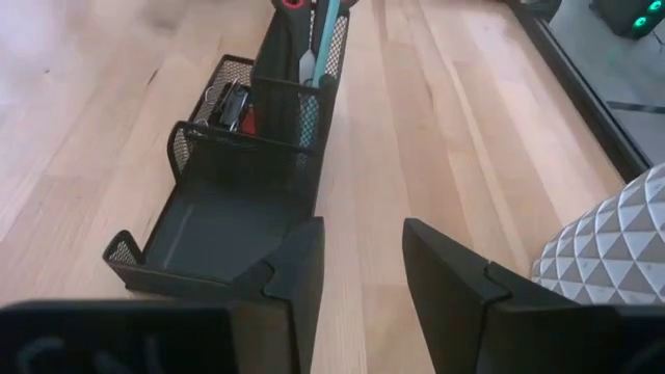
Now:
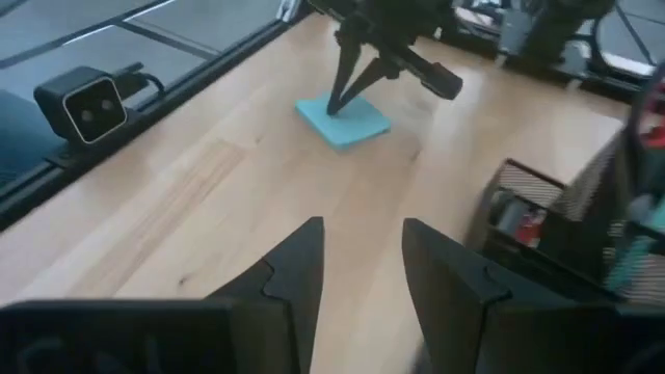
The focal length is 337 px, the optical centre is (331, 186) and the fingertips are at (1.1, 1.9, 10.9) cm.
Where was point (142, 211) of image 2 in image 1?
out of view
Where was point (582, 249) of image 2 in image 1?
[283, 121]
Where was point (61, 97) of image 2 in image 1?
out of view
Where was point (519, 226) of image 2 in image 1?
[240, 118]
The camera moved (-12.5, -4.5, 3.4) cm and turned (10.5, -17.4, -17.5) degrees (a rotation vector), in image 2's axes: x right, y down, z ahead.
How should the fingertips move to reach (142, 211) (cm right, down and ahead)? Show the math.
In image 1: out of view, so can't triangulate
Depth: about 24.3 cm
Right of the camera: about -13.8 cm
Down from the camera: about 1.8 cm
Offset = (right, down, depth) - fingertips = (-13.8, 1.8, 24.3) - (1.1, 1.9, 10.9) = (-14.9, -0.1, 13.4) cm
Between the fingers? no
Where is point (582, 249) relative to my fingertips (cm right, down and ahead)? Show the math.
In image 1: (283, 121)
Lens distortion: small
With the camera's turn undone = (283, 121) rotated by (-10.5, 17.4, 17.5) degrees = (397, 187)
Shift in x = 397 - 582 = -185 px
Pixels from centre = 397 - 331 = 66 px
Depth = (focal length * move right - pixels from centre * move ahead) / shift = (337 * (-12.5) - 66 * 3.4) / (-185) = (-4212.5 - 224.4) / (-185) = -4436.9 / (-185) = 24.0 cm
Right of the camera: about 18.2 cm
Down from the camera: about 4.6 cm
Offset = (right, down, depth) - fingertips = (18.2, 4.6, 24.0) - (1.1, 1.9, 10.9) = (17.1, 2.7, 13.1) cm
Between the fingers? no
